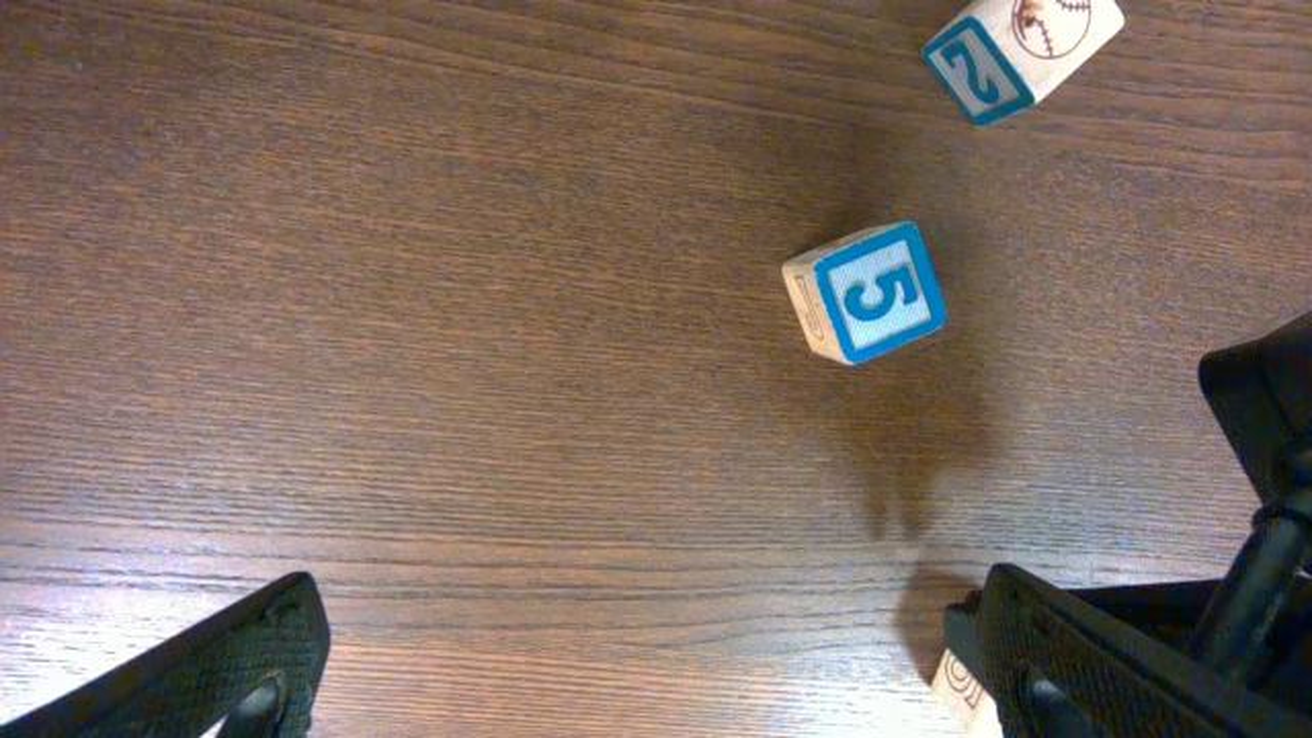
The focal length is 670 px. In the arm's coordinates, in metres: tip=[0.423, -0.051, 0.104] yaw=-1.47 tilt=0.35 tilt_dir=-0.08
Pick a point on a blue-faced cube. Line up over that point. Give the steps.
Blue-faced cube: at (864, 285)
Where the gripper would land: (630, 440)
Offset right in the image ≈ 0.060 m
Offset up in the image ≈ 0.047 m
Image right, in the arm's axes = (cos(yaw), sin(yaw)) = (cos(-1.47), sin(-1.47)) = (0.101, -0.995)
Image up, in the arm's axes = (-sin(yaw), cos(yaw)) = (0.995, 0.101)
Move = offset right × image right + offset up × image up = 0.060 × (0.101, -0.995) + 0.047 × (0.995, 0.101) = (0.053, -0.055) m
New position = tip + move = (0.423, -0.051) + (0.053, -0.055) = (0.476, -0.106) m
Distance to move = √(0.053² + (-0.055)²) = 0.076 m
Lined up before the move (within 0.02 m)? 0.076 ≥ 0.02, so no
